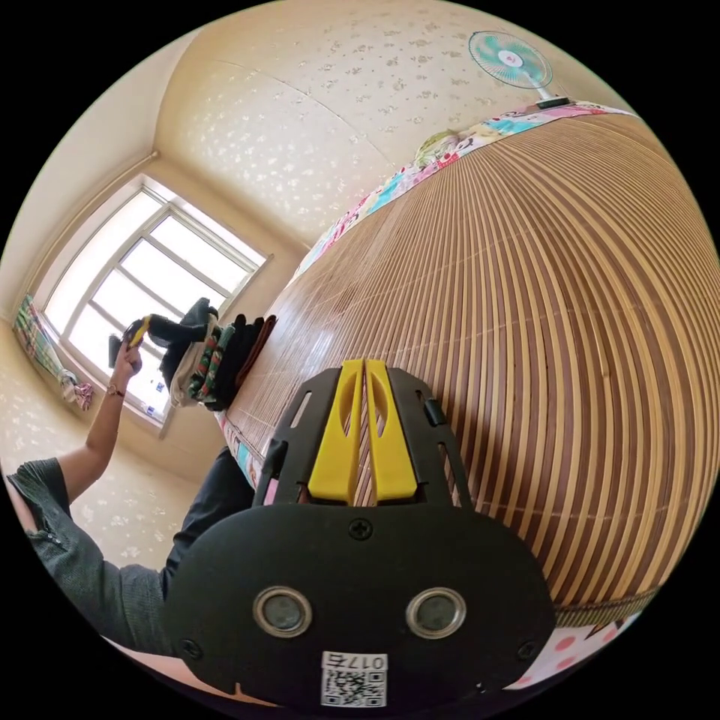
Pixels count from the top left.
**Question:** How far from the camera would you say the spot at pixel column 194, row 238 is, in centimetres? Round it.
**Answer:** The spot at pixel column 194, row 238 has a depth from the camera of 158 cm.

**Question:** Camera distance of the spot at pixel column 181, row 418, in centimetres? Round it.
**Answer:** Measured from the camera, the spot at pixel column 181, row 418 is 139 cm away.

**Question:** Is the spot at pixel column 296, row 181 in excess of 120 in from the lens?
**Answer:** No

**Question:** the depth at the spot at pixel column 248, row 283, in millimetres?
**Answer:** The spot at pixel column 248, row 283 has a depth from the camera of 1836 mm.

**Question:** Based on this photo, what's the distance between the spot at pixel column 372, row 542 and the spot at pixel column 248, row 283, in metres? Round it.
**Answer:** The vector from the spot at pixel column 372, row 542 to the spot at pixel column 248, row 283 has a length of 2.30 m.

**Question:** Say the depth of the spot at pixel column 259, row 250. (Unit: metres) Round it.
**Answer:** The spot at pixel column 259, row 250 lies at roughly 1.88 m from the camera.

